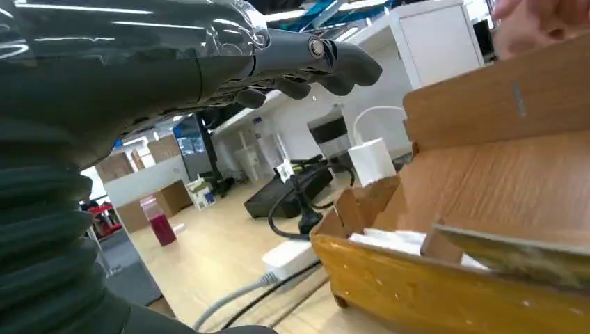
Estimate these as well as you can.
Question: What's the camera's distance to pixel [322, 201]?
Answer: about 51.3 cm

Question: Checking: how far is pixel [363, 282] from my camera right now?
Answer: about 16.0 cm

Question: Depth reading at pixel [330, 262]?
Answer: about 18.2 cm

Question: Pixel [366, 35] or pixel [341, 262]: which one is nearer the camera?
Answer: pixel [341, 262]

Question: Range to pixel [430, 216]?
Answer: about 18.7 cm

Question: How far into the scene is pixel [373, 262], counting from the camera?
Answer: about 14.5 cm

